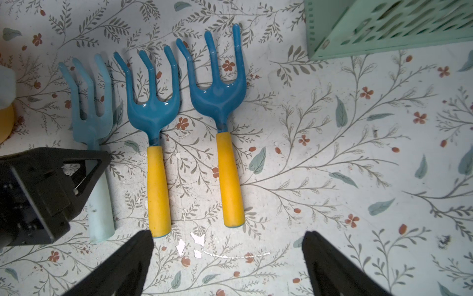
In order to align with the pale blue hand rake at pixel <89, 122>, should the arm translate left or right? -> In the photo, the pale blue hand rake at pixel <89, 122> is found to the left of the gripper.
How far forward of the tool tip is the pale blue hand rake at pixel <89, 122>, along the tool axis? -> Projected onto the approach axis, the distance from the fingertips to the pale blue hand rake at pixel <89, 122> comes to 15.4 centimetres.
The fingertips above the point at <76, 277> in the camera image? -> Yes.
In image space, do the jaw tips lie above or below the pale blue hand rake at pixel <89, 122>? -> The jaw tips appear below the pale blue hand rake at pixel <89, 122> in the picture.
